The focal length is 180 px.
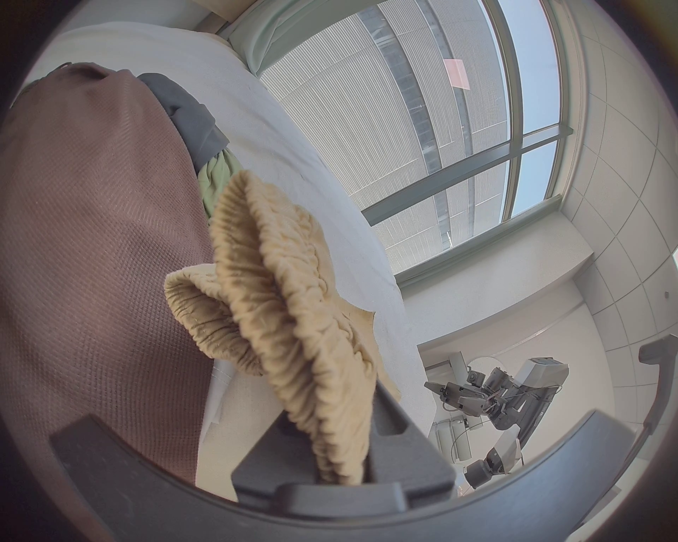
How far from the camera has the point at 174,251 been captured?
0.104 meters

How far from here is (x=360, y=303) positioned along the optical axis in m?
0.487

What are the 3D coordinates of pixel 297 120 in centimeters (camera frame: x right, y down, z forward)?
(-24.1, -88.4, 86.6)

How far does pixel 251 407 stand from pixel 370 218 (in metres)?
1.547

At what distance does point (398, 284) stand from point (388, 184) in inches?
48.18

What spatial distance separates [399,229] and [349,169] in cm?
80.1

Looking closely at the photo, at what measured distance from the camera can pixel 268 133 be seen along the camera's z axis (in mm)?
395

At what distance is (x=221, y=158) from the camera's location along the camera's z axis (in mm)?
167

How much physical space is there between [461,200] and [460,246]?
0.548 m

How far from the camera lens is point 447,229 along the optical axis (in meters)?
1.836

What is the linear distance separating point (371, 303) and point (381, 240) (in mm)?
1329

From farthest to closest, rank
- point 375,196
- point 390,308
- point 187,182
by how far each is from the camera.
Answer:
1. point 375,196
2. point 390,308
3. point 187,182

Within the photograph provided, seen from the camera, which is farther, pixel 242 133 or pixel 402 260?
pixel 402 260

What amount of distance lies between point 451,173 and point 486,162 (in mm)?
339

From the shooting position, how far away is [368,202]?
1.512 meters

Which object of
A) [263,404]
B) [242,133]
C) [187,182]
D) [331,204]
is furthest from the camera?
[331,204]

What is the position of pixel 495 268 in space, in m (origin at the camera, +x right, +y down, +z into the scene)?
(1.805, -0.035, 1.712)

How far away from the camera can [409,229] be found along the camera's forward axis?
68.38 inches

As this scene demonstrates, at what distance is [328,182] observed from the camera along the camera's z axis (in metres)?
0.812

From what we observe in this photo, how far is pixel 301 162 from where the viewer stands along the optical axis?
55.1 centimetres

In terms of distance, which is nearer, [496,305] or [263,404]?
[263,404]

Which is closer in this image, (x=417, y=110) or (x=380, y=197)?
(x=417, y=110)

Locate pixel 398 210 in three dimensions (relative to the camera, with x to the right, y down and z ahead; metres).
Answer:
(0.499, -0.511, 1.459)
